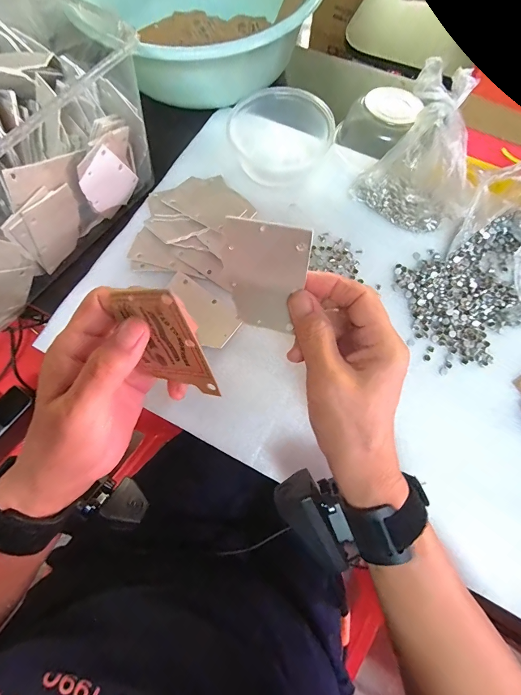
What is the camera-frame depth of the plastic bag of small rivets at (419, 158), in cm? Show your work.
Edges: (471, 69), (382, 217)
Actual size across the line of sight ≈ 16.9 cm
Size in the image = √((471 - 382)² + (217 - 69)²) = 173 px
Focal length ≈ 340 px
Distance = focal length · actual size / size in the image = 340 · 16.9 / 173 = 33.2 cm
